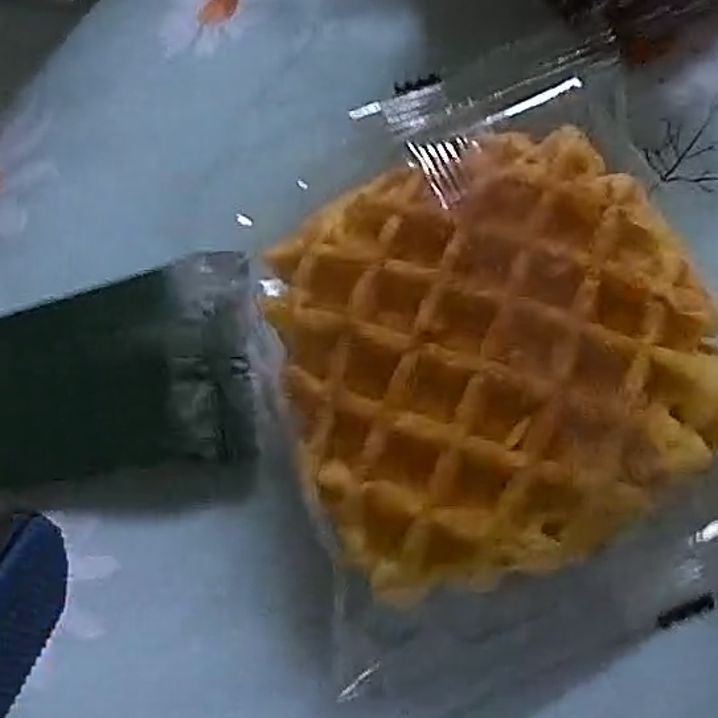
Would a 17 cm gap between the fingers be too small for the orange waffle pack at (x=505, y=377)? Answer yes or no.
Answer: no
Would the orange waffle pack at (x=505, y=377) have to shift to the right or to the left to be centred horizontally in the shot?
Answer: left
